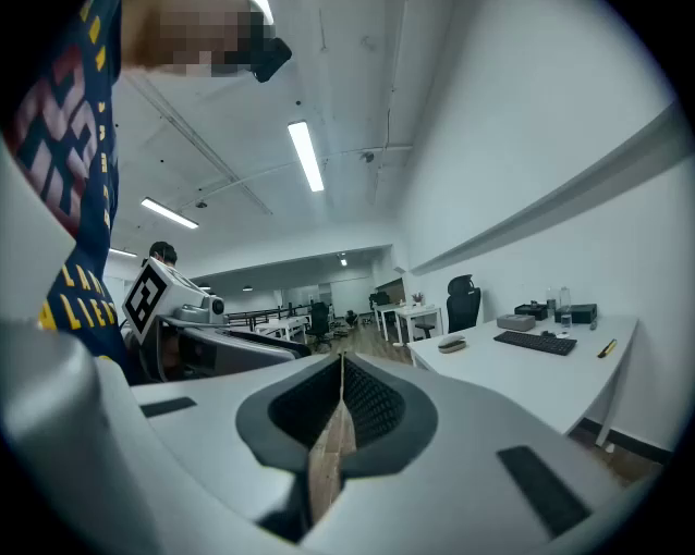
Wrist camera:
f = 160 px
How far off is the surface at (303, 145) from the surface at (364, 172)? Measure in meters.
1.44 meters

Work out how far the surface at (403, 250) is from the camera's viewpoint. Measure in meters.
3.53 meters

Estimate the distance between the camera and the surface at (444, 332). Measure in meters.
2.36 meters

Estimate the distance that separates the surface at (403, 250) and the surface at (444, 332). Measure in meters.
1.91 meters

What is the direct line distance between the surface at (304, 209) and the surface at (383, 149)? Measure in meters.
2.31 meters

